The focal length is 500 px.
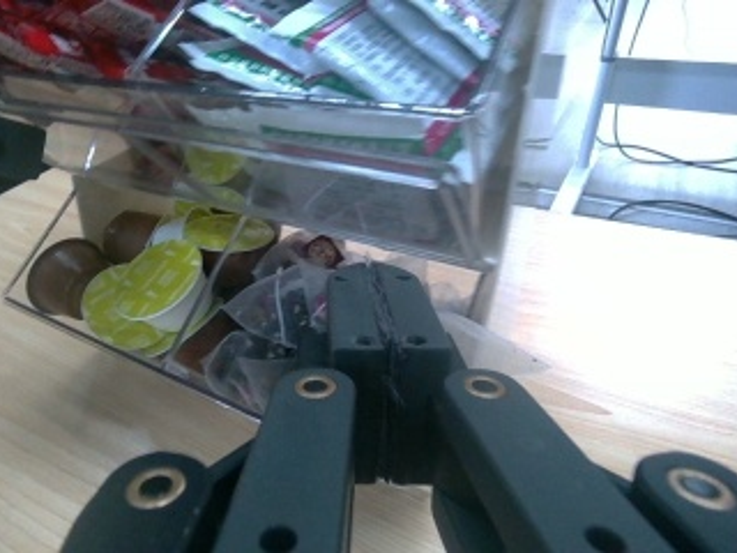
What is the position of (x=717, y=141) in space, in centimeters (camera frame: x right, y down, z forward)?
(127.7, -49.7, 194.4)

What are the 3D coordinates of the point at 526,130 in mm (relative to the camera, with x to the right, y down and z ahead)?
(57, -53, 187)

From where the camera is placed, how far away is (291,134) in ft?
0.55

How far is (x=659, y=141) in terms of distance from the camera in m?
1.97

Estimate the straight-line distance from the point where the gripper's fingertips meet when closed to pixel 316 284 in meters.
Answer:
0.16

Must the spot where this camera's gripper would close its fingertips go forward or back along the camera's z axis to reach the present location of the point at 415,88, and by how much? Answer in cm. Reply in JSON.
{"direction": "forward", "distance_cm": 5.3}

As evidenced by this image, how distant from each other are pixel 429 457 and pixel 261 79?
14.9 centimetres

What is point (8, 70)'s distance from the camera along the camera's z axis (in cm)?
19.7

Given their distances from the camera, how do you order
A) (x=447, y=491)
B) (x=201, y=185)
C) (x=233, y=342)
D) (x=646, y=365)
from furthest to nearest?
(x=646, y=365)
(x=233, y=342)
(x=201, y=185)
(x=447, y=491)

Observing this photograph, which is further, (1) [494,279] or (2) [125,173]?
(2) [125,173]

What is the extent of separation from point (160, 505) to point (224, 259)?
229 mm

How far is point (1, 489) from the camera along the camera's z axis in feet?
0.86

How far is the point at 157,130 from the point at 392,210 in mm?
100

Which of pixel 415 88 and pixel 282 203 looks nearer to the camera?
pixel 415 88

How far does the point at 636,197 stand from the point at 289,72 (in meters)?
1.75

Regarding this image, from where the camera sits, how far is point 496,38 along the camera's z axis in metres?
0.17

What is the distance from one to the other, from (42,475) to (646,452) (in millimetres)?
334

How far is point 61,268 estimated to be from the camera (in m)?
0.28

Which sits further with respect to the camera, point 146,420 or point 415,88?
point 146,420

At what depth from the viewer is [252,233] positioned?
0.29 m

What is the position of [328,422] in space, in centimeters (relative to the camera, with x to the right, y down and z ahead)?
(-0.5, 1.9, 6.3)

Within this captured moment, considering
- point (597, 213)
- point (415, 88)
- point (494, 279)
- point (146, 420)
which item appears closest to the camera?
point (415, 88)

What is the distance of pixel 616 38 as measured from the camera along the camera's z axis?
1.61 m

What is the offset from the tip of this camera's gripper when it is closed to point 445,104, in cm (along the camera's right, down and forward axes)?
(2.6, -6.4, 5.7)

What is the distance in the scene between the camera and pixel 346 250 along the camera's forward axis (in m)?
0.29

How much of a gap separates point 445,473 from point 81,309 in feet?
0.83

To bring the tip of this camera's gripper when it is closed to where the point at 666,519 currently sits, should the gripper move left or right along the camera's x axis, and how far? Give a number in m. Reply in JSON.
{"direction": "right", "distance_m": 0.032}
